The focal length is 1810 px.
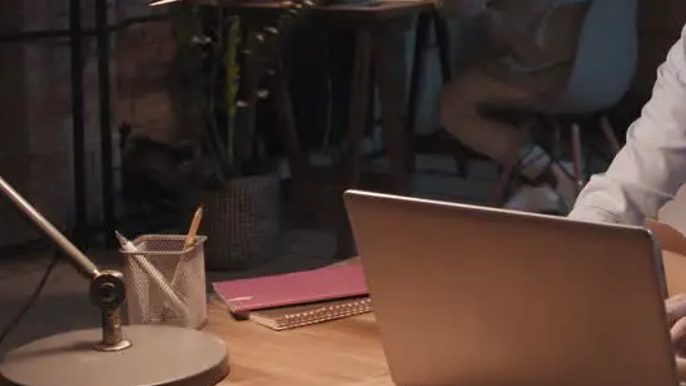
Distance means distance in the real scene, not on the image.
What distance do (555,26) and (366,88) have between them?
629 millimetres

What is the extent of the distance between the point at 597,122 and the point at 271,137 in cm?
116

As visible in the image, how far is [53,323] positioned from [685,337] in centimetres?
319

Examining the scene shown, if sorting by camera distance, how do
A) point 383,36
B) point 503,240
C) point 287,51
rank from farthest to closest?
point 287,51 → point 383,36 → point 503,240

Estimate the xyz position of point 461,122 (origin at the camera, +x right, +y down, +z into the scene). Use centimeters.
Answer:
(38, -22, 575)

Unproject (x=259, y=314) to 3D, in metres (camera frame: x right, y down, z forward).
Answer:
(-0.09, 0.14, 2.12)

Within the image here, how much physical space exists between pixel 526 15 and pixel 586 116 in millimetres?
382

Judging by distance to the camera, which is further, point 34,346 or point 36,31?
point 36,31

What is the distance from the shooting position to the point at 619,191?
7.60ft

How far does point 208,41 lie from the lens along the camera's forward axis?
5.46m

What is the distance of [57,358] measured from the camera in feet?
6.27

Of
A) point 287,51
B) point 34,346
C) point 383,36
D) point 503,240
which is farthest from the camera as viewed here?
point 287,51

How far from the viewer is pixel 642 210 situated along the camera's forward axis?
2305mm

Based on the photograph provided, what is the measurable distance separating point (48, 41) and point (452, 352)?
4.00 m

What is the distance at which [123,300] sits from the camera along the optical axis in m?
1.93

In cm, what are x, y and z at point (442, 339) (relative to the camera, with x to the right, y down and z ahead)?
(9, 14, 173)

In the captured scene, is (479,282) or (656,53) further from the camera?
(656,53)

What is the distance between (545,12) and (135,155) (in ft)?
4.60

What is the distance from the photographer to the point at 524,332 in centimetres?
164

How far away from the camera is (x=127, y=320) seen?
206 cm

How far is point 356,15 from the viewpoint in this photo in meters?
5.24

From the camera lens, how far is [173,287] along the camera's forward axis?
2.03 m

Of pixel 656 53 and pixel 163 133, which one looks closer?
pixel 163 133
